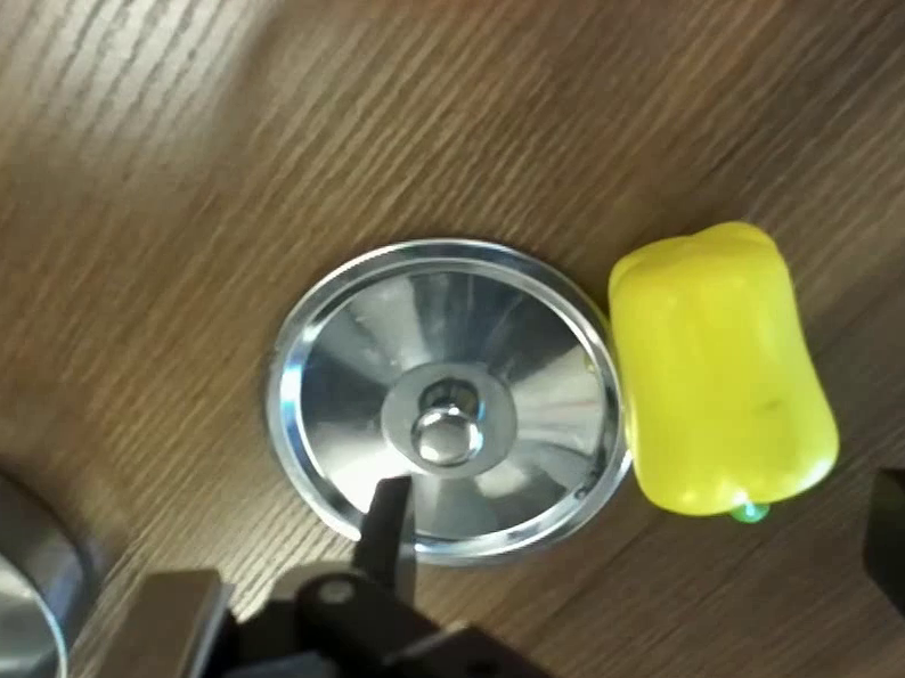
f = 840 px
To place the metal lid at the yellow bell pepper, which direction across the image would it travel, left or right? right
Is the yellow bell pepper less wide than 2 centimetres? nope
